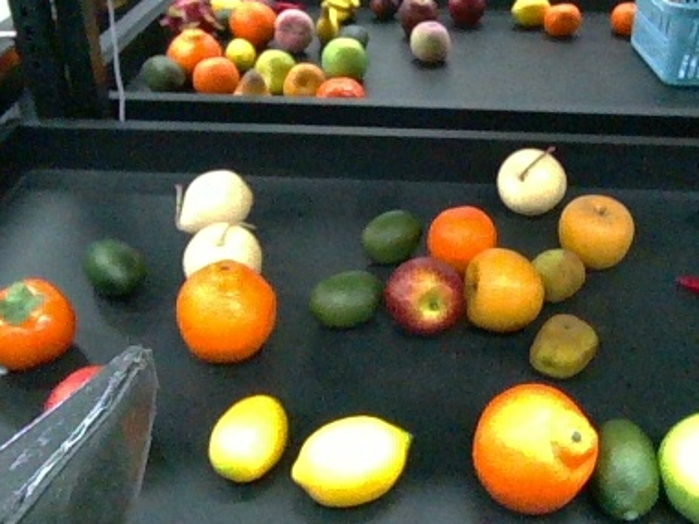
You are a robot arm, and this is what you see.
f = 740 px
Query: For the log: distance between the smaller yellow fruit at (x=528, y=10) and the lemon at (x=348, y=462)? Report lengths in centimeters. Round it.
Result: Straight line: 144 cm.
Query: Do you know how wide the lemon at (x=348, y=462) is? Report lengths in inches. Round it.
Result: Looks like 3 in.
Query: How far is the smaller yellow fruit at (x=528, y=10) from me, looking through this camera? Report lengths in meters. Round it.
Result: That's 1.78 m.
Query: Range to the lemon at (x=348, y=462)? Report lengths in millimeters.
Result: Approximately 572 mm.
